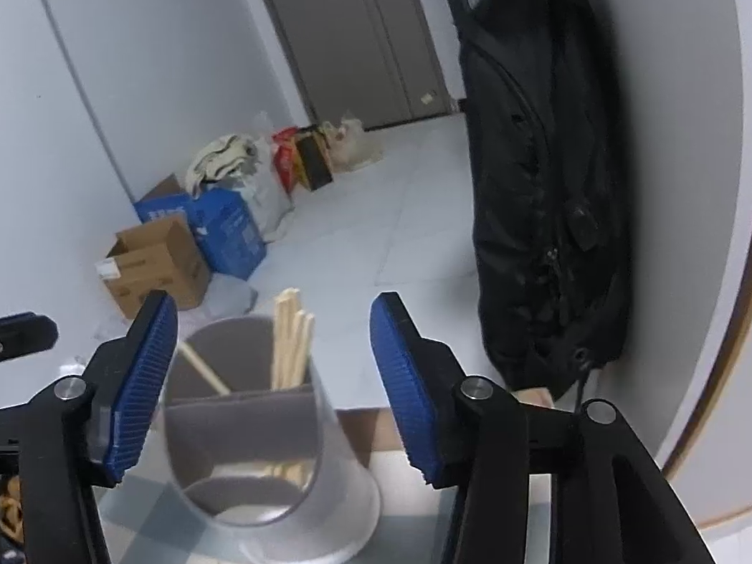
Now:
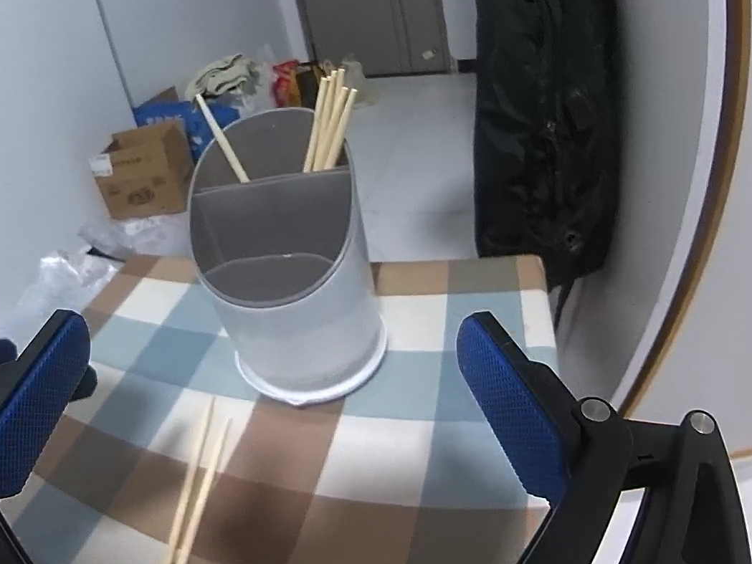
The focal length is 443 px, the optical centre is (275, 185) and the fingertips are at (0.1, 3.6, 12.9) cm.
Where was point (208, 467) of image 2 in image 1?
out of view
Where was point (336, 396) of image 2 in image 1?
out of view
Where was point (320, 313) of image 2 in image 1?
[300, 526]
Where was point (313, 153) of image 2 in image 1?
[279, 368]
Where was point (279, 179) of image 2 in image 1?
[249, 397]
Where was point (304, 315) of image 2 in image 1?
[283, 530]
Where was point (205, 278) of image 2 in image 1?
[184, 494]
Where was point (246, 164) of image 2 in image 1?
[217, 371]
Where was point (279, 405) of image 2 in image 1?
out of view
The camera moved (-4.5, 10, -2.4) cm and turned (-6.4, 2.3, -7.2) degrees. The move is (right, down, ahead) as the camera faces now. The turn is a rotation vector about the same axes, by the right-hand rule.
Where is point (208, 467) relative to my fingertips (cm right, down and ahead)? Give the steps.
Match in image 1: out of view, so can't triangulate
Estimated depth ≈ 24.8 cm
Right of the camera ≈ -4.4 cm
Down from the camera ≈ 18.7 cm
Offset = (right, down, depth) - fingertips = (-4.4, 18.7, 24.8) - (0.1, 3.6, 12.9) = (-4.5, 15.1, 11.9) cm
If I closed now, would that point be between the fingertips? no
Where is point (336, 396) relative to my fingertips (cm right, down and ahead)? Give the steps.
Match in image 1: out of view, so can't triangulate
Estimated depth ≈ 27.1 cm
Right of the camera ≈ 4.1 cm
Down from the camera ≈ 14.2 cm
Offset = (right, down, depth) - fingertips = (4.1, 14.2, 27.1) - (0.1, 3.6, 12.9) = (4.0, 10.6, 14.2) cm
If I closed now, would that point be between the fingertips? no
